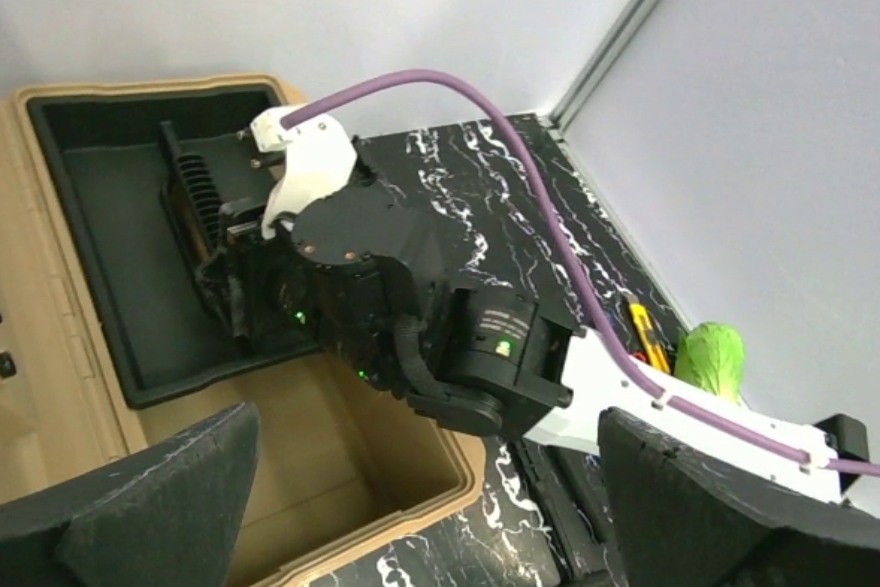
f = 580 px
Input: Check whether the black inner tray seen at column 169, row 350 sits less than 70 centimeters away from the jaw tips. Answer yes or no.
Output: yes
